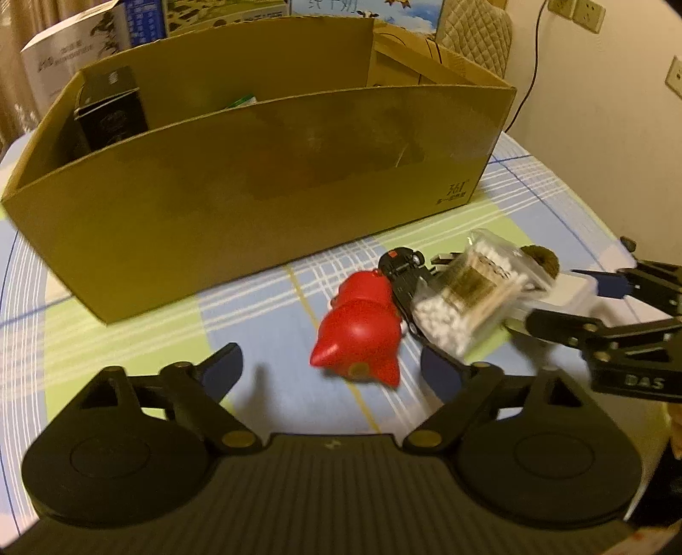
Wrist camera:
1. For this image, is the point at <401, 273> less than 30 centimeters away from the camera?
Yes.
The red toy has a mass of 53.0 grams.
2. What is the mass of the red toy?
The red toy has a mass of 53.0 grams.
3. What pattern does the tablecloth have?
Plaid, with crossing lines
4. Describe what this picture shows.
A black gripper faces a red toy, a clear packet of cotton swabs and other small items on a plaid tablecloth, with an open cardboard box behind them.
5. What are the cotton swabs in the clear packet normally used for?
They are used for cleaning small areas or applying things like ointment or makeup.
